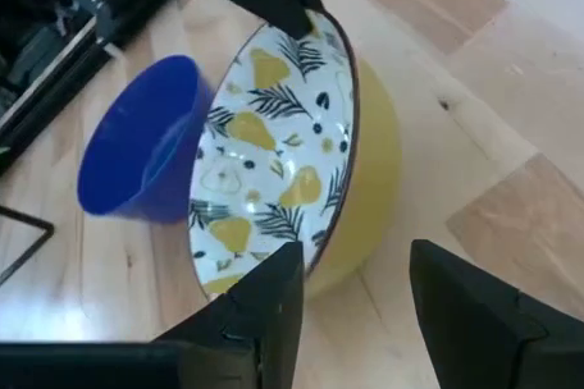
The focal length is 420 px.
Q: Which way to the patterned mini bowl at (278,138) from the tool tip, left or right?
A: Left
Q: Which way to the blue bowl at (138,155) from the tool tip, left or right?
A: Left
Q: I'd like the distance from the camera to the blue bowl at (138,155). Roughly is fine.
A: 319 millimetres
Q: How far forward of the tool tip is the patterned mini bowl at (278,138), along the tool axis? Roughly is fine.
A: 94 millimetres
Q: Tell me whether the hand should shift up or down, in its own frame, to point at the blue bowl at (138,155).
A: Down
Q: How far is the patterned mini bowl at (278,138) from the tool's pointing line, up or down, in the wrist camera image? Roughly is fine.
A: Up 12 millimetres
